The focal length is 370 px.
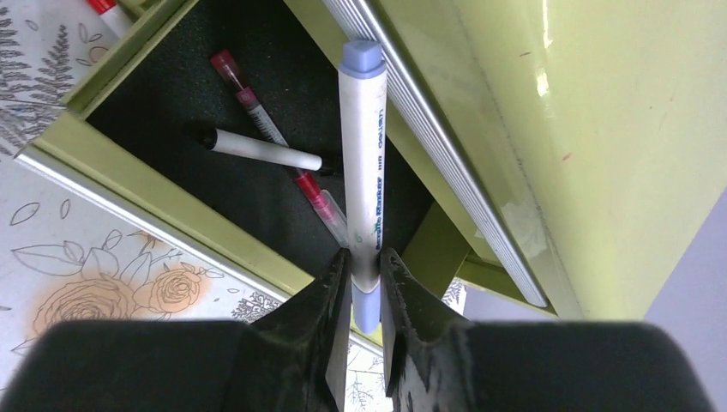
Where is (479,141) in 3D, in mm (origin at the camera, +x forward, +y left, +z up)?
(106, -32, 20)

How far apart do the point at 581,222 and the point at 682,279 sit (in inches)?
11.95

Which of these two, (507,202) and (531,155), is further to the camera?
(507,202)

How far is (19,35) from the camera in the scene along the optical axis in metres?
0.147

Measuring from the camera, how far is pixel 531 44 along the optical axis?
7.3cm

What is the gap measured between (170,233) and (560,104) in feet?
0.421

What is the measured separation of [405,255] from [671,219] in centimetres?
17.9

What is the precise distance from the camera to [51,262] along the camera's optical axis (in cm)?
16.8

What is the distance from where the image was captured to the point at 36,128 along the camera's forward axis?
155 mm

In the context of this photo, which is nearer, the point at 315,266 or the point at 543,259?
the point at 543,259

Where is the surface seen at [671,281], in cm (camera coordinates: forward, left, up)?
(33.4, -27.7, -6.4)

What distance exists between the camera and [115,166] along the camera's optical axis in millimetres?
112

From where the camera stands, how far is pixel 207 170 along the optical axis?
0.623ft

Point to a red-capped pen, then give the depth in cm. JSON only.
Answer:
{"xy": [267, 129], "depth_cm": 19.6}

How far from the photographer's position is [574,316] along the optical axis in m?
0.198

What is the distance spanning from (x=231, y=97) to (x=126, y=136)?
5.1 cm

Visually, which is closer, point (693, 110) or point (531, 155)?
point (531, 155)

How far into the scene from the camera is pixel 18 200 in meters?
0.156
